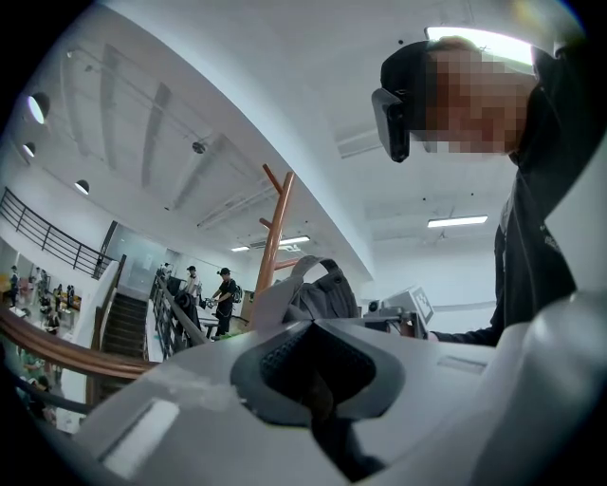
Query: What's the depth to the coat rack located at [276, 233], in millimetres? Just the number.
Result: 324
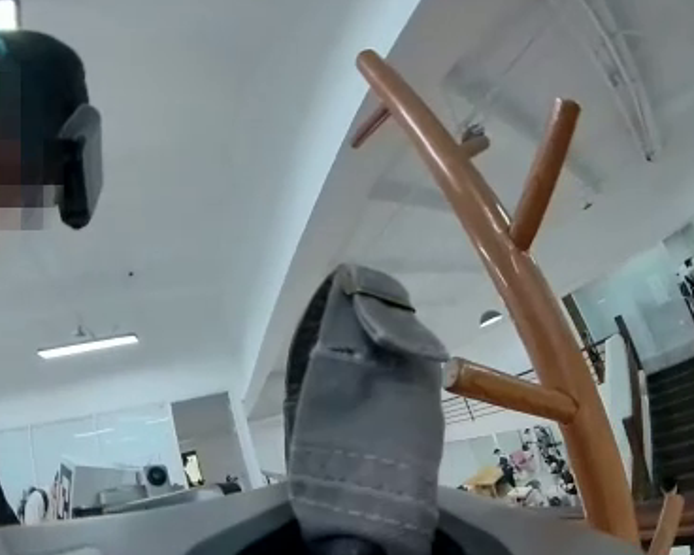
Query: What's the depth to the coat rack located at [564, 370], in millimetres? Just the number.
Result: 139
